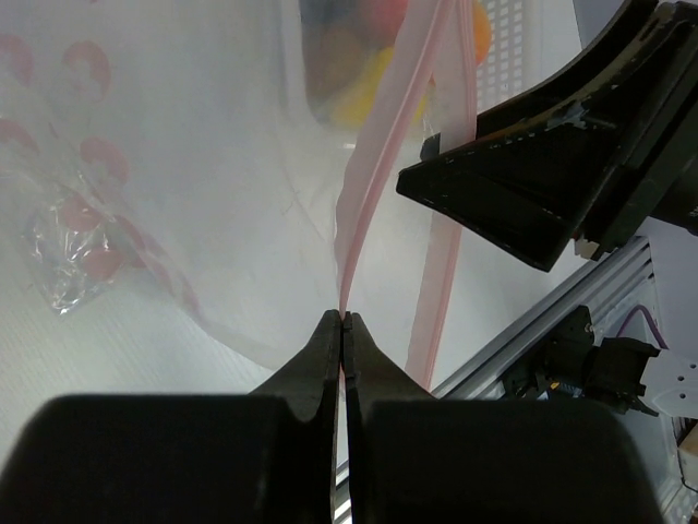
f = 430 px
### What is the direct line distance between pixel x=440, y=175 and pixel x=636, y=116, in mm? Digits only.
76

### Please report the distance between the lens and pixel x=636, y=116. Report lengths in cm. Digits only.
14.3

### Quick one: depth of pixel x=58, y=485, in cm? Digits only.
2.9

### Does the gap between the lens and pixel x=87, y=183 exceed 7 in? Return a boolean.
True

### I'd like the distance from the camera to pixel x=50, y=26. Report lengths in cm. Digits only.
29.6

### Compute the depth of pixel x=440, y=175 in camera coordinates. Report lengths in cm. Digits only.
19.4

